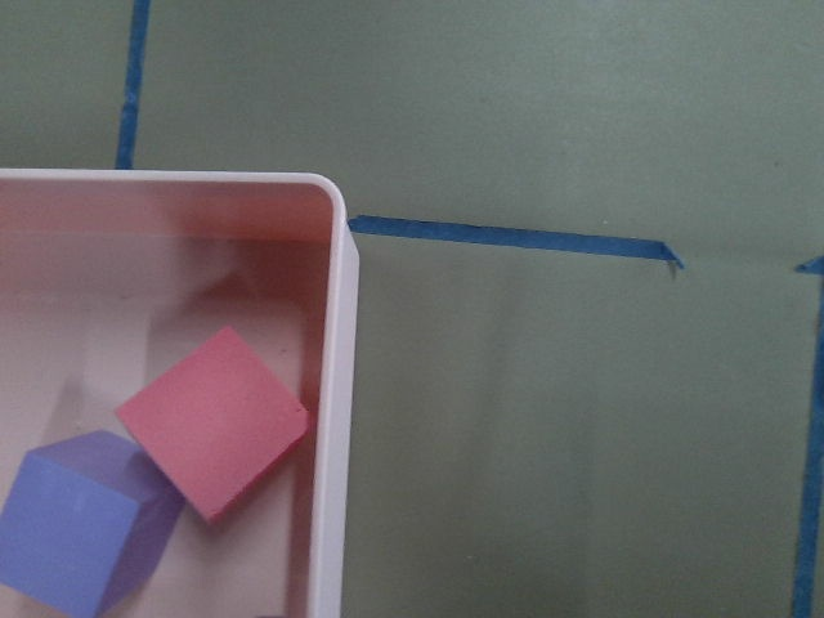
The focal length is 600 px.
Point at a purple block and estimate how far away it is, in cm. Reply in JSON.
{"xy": [93, 509], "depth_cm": 27.3}
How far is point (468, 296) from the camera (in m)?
0.33
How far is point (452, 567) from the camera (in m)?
0.32
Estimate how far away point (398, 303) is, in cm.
33.2
